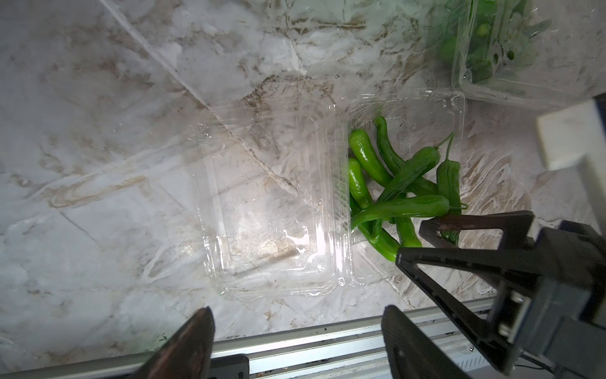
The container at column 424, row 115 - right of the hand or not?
Yes
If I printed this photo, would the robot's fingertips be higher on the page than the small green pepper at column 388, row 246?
No
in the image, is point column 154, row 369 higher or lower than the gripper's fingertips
Lower
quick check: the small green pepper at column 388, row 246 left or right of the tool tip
right
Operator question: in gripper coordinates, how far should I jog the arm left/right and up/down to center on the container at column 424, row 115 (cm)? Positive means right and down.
(15.2, -5.3)
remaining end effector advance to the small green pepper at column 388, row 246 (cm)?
11.1
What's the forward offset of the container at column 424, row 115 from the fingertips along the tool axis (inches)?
8.3
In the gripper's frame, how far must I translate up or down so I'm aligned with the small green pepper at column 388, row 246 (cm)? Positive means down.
5.5
